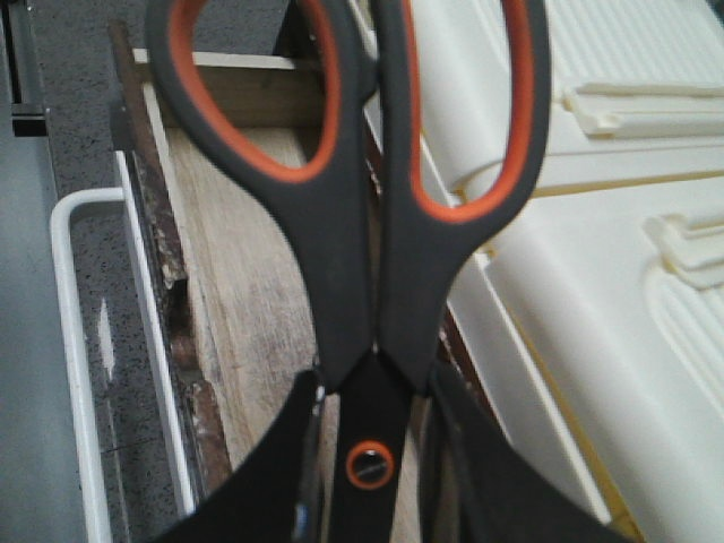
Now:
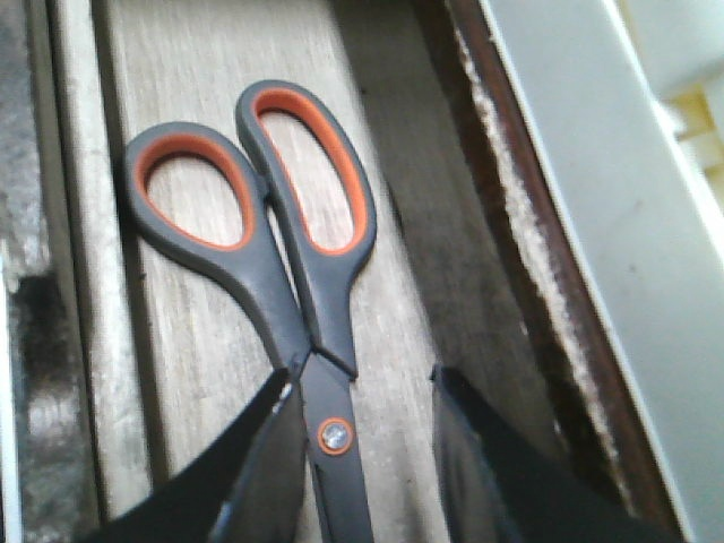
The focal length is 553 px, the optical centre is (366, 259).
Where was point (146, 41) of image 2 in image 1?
[188, 161]
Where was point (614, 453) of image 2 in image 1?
[447, 344]
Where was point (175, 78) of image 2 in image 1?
[207, 182]
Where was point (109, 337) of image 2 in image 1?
[199, 318]
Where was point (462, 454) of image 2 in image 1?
on the gripper
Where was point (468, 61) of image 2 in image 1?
[375, 173]
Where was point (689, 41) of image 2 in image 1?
[450, 169]
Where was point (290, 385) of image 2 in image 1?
on the gripper
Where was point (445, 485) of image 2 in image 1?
on the gripper
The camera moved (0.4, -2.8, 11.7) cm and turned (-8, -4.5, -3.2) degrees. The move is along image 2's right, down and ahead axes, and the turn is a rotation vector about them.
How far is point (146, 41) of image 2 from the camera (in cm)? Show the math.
Same point in image 1: (188, 161)
Lens distortion: small
Without the rotation = (188, 161) rotated by (8, 4.5, 3.2) degrees = (237, 73)
Disparity in x = 237 - 146 = 91 px
Pixels from centre = 237 - 366 = -129 px
Depth = (focal length * move right - pixels from centre * move ahead) / disparity = (553 * 0.4 - (-129) * 11.7) / 91 = (221.2 - (-1509.3)) / 91 = 1730.5 / 91 = 19.0 cm
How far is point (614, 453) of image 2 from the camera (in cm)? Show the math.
Same point in image 1: (447, 344)
Lens distortion: small
Without the rotation = (447, 344) rotated by (8, 4.5, 3.2) degrees = (488, 272)
Disparity in y = 272 - 453 = -181 px
Pixels from centre = 272 - 259 = 13 px
Depth = (focal length * move down - pixels from centre * move ahead) / disparity = (553 * (-2.8) - 13 * 11.7) / (-181) = (-1548.4 - 152.1) / (-181) = -1700.5 / (-181) = 9.4 cm
